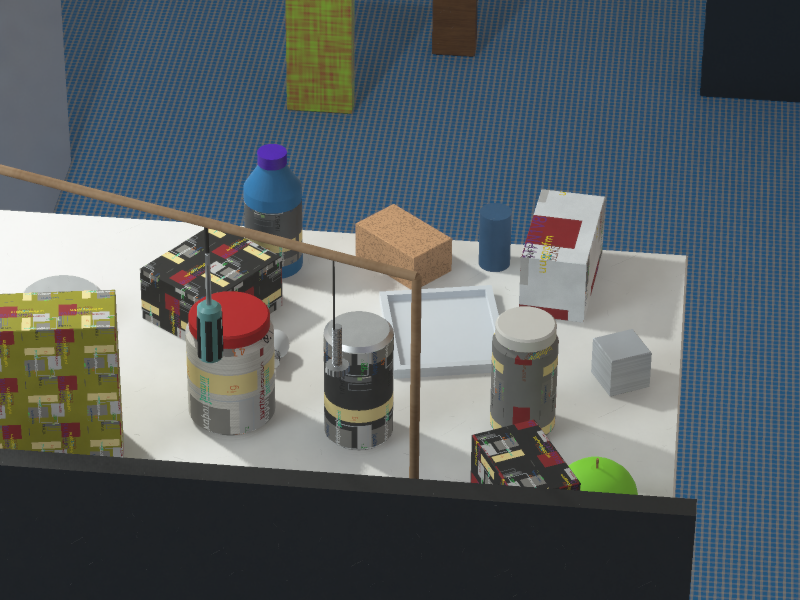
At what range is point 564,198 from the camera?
318.2 centimetres

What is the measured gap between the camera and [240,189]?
4.652 m

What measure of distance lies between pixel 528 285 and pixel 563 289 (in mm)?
36

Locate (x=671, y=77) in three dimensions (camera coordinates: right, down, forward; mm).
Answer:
(432, -354, 4926)

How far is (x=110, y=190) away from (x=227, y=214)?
0.621 ft

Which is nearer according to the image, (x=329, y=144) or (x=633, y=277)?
(x=633, y=277)

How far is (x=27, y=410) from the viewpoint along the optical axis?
2.876m

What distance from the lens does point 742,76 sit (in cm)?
484.6

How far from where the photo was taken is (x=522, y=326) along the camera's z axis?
2912 millimetres

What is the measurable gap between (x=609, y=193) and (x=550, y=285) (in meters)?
1.558

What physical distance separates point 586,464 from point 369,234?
1.535 ft

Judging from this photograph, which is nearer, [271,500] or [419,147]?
[271,500]

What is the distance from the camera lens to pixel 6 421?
9.453 feet

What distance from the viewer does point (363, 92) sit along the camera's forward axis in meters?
4.882

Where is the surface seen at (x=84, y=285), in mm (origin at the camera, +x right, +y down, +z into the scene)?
(-317, -15, 3113)

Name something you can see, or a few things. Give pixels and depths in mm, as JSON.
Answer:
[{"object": "jar", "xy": [524, 368], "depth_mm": 2908}, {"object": "bottle", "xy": [275, 204], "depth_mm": 3132}]

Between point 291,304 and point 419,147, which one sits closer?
point 291,304

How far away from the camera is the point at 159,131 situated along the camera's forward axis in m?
4.783
